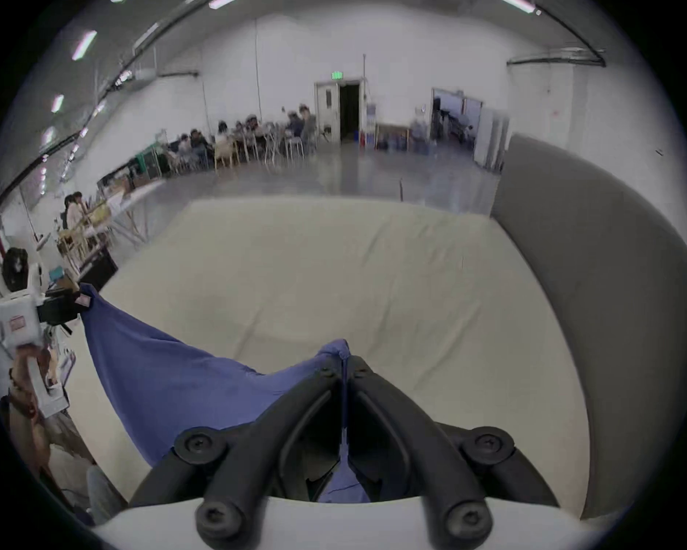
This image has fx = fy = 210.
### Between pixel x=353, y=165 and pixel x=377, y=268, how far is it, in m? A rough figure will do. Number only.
4.3

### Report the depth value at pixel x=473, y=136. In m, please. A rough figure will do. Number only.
5.7

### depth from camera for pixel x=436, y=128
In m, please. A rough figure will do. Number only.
5.8

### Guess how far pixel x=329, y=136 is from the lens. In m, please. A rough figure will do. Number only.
6.2

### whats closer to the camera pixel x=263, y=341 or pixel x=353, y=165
pixel x=263, y=341

